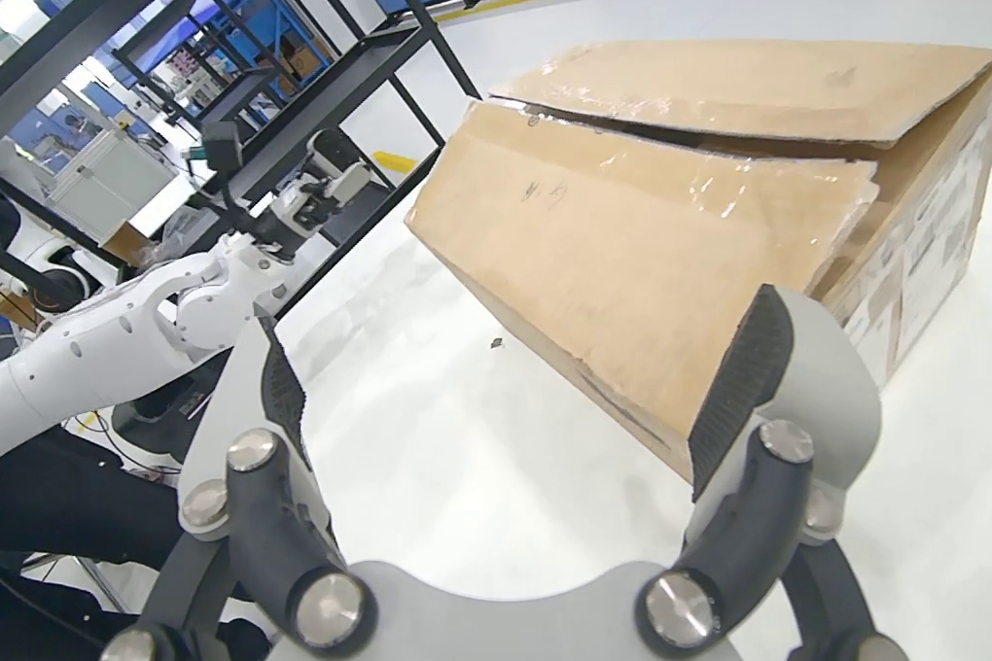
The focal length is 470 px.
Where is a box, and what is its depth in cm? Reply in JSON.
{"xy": [617, 206], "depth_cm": 24.5}
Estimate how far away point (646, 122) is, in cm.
25.9
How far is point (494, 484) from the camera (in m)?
0.39
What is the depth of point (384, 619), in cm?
6.3
